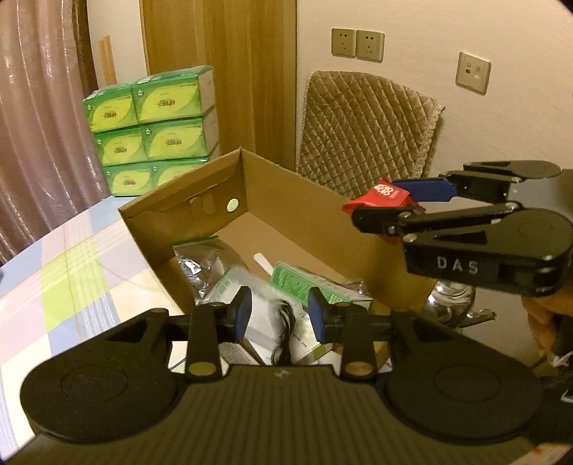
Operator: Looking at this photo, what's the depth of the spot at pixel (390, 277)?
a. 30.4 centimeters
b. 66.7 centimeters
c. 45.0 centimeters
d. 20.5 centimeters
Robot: a. 30.4 centimeters
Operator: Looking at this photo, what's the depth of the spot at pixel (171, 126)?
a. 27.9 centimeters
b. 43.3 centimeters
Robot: b. 43.3 centimeters
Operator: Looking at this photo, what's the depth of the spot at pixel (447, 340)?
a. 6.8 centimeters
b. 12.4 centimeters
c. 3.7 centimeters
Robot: a. 6.8 centimeters
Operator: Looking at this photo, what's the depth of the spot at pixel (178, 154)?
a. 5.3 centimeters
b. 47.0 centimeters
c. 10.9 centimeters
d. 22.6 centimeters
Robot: b. 47.0 centimeters
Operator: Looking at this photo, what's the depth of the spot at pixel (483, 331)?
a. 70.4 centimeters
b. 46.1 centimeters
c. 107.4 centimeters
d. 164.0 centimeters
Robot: a. 70.4 centimeters
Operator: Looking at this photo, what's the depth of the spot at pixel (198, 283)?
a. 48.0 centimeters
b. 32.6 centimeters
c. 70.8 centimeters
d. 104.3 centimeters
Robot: b. 32.6 centimeters
